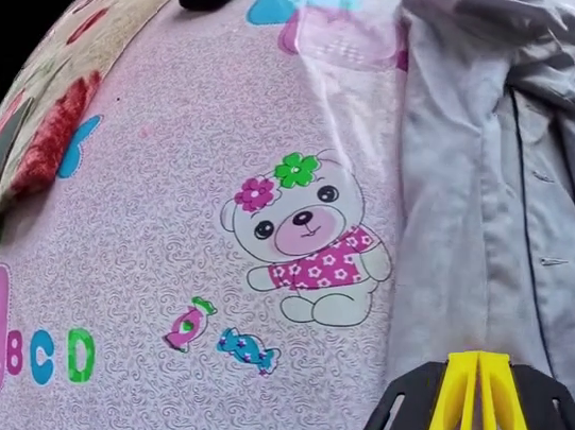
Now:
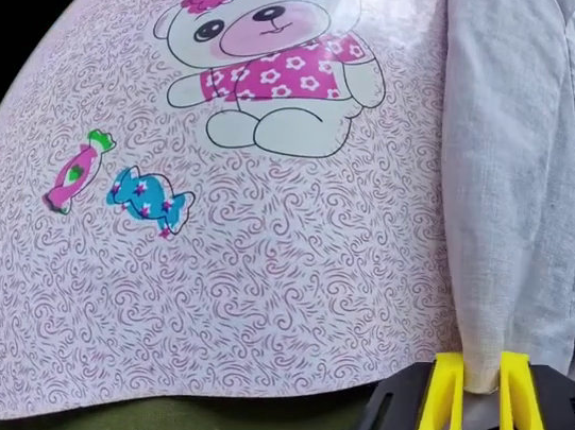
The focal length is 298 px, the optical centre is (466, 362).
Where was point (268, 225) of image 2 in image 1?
[328, 370]
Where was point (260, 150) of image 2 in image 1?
[318, 324]
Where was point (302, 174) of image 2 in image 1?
[345, 337]
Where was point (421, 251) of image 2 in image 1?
hidden
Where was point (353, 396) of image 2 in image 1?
out of view
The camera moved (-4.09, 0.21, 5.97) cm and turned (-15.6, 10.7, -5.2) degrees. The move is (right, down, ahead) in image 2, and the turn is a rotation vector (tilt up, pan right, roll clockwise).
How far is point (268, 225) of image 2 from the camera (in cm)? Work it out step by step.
Same point in image 1: (328, 370)
Lens distortion: too large to triangulate
Estimated depth ≈ 8.8 cm
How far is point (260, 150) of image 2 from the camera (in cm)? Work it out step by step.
Same point in image 1: (318, 324)
Lens distortion: too large to triangulate
Estimated depth ≈ 7.7 cm
